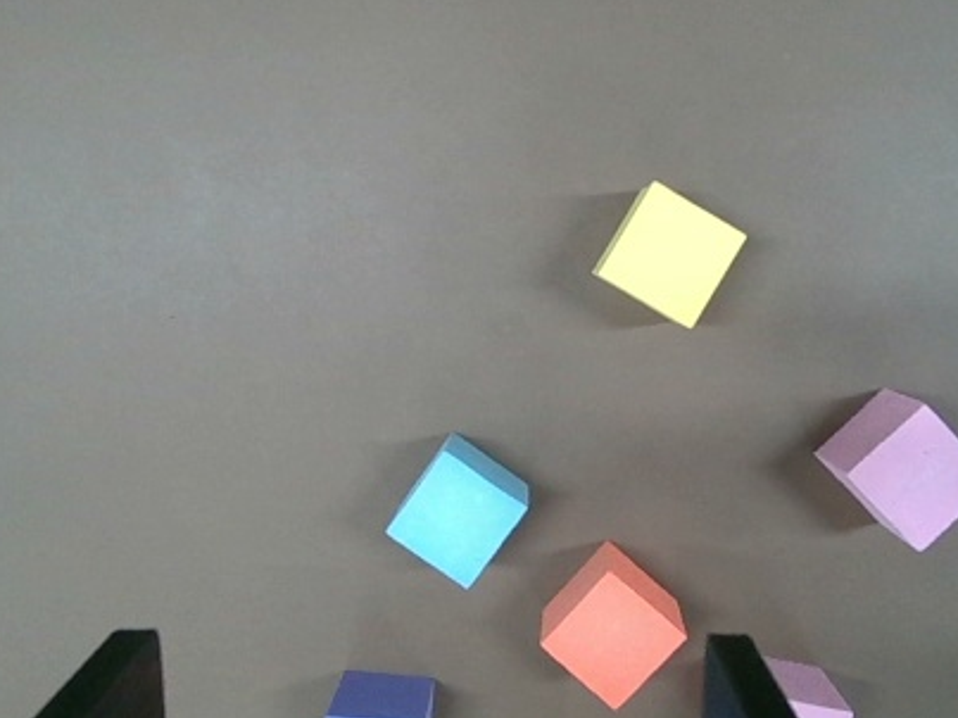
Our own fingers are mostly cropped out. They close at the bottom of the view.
Does reaching the pink block at (x=897, y=457) mean moving the hand left or right?
right
Test item: indicate whether the pink cube at (x=823, y=709) is located left or right of the gripper.
right
Where's the orange block at (x=612, y=626) relative to the claw, left or right?
right
How far does the camera sit from the light blue block at (x=469, y=500)?
533 mm
In the image, to point at the pink cube at (x=823, y=709), up or down for the end effector?
down
